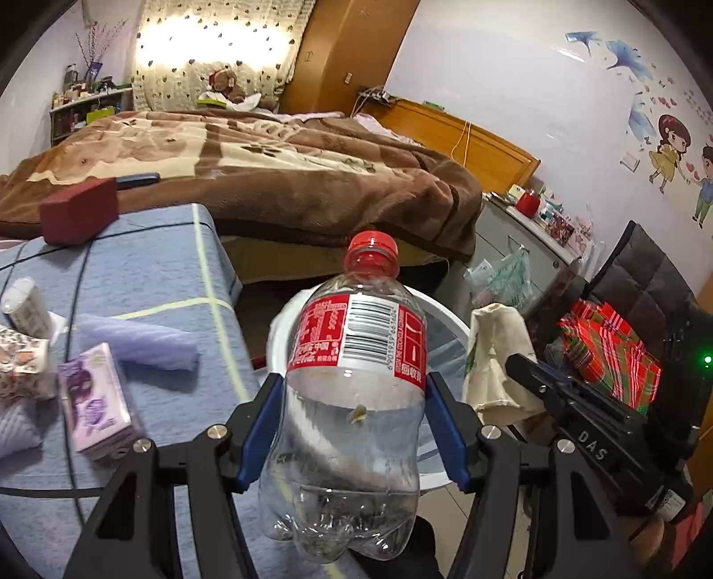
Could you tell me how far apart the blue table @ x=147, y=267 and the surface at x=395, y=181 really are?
75.4 centimeters

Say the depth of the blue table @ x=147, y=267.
23.5 centimeters

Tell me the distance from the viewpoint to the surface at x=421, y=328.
11.0 centimeters

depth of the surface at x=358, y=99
162.1 centimeters

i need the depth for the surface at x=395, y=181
79.6 centimeters

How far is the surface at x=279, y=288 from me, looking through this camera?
86.9 centimeters

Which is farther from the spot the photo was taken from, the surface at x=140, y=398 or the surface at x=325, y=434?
The surface at x=140, y=398

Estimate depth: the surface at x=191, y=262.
26.0 centimeters

